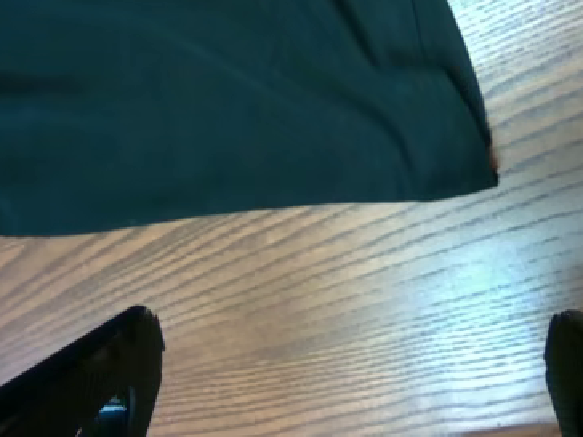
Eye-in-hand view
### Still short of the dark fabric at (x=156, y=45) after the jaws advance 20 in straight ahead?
no

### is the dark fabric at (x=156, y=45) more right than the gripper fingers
no

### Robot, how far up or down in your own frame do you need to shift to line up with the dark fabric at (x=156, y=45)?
0.1 in up

